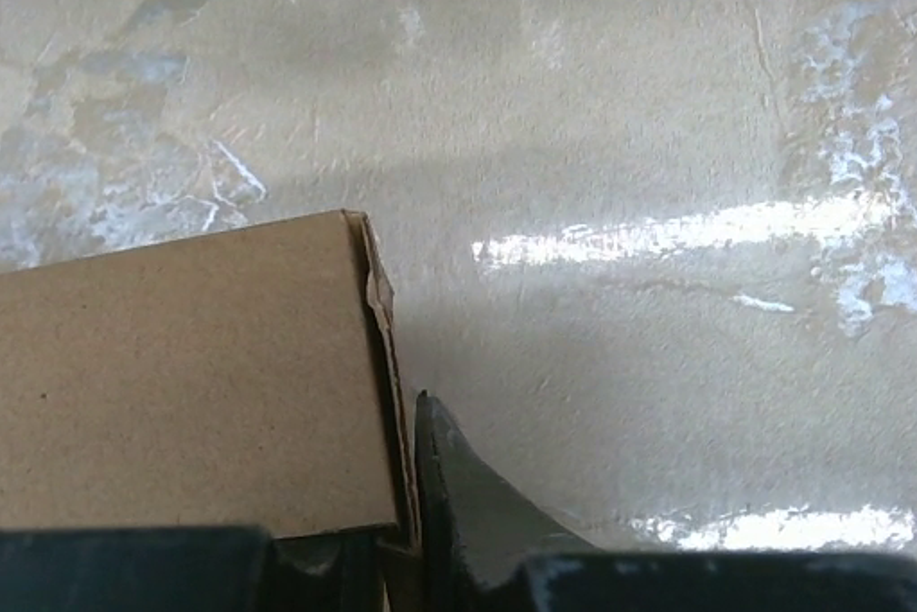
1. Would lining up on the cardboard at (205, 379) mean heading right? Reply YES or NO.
NO
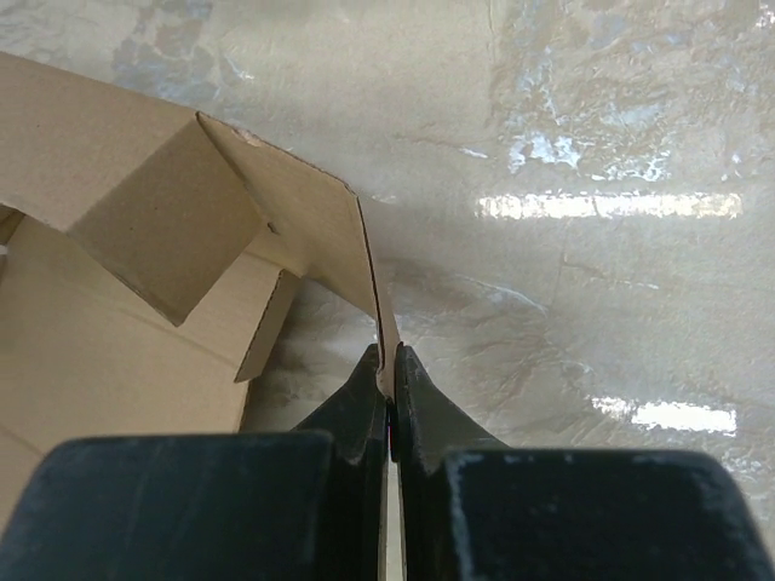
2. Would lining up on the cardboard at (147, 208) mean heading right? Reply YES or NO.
NO
